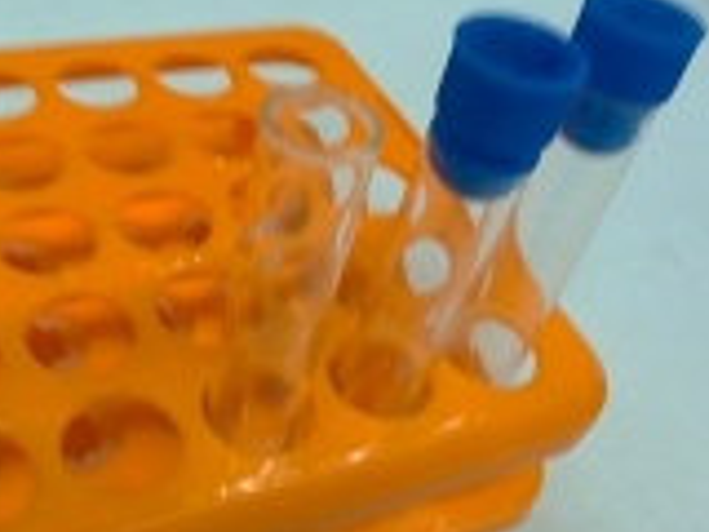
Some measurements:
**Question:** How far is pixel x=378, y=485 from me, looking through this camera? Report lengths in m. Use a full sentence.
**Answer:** Pixel x=378, y=485 has a depth from the camera of 0.157 metres.

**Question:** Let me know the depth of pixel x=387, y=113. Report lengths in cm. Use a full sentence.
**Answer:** Pixel x=387, y=113 appears at a camera distance of 22.2 centimetres.

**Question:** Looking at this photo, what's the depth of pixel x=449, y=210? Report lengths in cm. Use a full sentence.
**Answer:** The camera is separated from pixel x=449, y=210 by 12.9 centimetres.

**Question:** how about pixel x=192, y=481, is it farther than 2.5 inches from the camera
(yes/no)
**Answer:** yes

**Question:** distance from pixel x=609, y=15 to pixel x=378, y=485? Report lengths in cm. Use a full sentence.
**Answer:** Pixel x=609, y=15 and pixel x=378, y=485 are 7.9 centimetres apart.

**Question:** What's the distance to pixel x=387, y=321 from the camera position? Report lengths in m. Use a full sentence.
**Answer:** Pixel x=387, y=321 has a depth from the camera of 0.150 metres.

